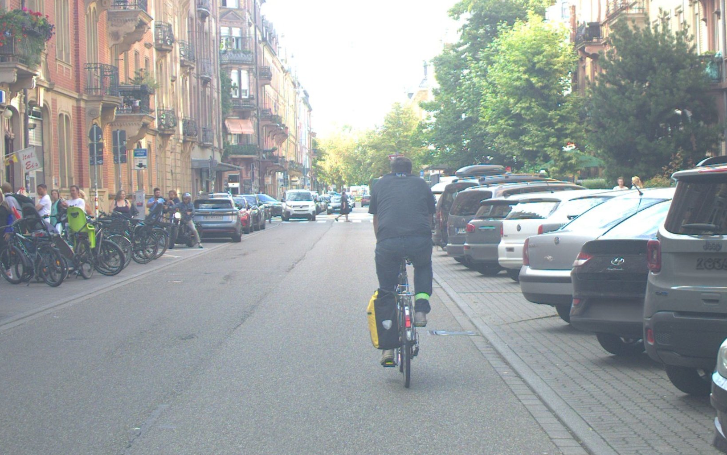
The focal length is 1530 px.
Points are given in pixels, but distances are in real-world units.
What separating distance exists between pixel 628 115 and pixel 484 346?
33.4m

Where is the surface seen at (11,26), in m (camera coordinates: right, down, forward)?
(-7.96, -4.50, 34.50)

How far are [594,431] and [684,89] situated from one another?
37.2m

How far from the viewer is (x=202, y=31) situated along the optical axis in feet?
249

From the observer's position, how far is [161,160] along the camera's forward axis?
178 ft

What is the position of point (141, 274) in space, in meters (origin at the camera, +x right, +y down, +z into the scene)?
(-4.17, 0.87, 28.75)

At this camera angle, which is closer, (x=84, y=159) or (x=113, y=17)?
(x=84, y=159)

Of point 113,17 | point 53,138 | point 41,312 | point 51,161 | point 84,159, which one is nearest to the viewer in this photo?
point 41,312

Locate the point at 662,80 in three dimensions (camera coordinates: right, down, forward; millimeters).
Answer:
(8924, -4361, 45427)

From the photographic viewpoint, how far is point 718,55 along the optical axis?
4761 centimetres

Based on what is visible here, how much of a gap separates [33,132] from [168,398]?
27.7 metres

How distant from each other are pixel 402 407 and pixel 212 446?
219 cm

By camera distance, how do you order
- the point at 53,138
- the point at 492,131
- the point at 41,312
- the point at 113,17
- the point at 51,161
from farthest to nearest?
the point at 492,131 > the point at 113,17 > the point at 53,138 > the point at 51,161 > the point at 41,312

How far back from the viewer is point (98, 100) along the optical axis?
4635 cm

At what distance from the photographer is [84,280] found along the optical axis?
87.6 ft

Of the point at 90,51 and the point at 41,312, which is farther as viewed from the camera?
the point at 90,51

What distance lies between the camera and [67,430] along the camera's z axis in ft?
32.8

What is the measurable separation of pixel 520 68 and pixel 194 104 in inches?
613

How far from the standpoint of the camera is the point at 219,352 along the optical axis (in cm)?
1500

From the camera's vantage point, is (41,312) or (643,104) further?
(643,104)

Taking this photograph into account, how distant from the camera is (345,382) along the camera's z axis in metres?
12.6

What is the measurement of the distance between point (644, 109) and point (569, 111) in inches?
810

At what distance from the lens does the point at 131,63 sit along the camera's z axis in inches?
2100
